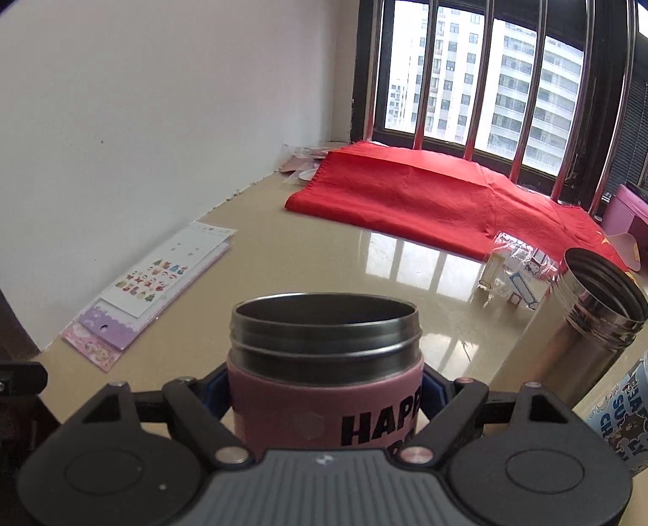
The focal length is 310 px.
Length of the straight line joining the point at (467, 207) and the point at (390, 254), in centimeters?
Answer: 20.0 centimeters
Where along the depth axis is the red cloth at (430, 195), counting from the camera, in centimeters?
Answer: 50.5 centimeters
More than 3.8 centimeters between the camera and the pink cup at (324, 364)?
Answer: Yep
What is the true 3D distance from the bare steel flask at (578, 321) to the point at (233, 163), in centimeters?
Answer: 52.3 centimeters
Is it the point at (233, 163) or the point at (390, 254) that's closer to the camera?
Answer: The point at (390, 254)
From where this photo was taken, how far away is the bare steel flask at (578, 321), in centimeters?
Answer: 11.0 centimeters
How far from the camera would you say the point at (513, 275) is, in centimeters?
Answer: 29.9 centimeters
